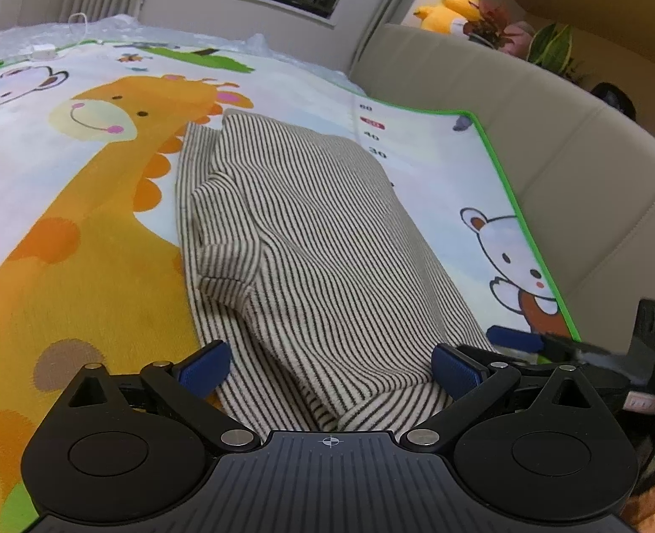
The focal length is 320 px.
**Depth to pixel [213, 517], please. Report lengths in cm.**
4 centimetres

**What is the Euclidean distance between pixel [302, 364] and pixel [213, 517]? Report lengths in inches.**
4 inches

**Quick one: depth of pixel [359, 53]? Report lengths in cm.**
175 centimetres

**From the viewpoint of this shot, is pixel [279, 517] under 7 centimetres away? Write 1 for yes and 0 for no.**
1

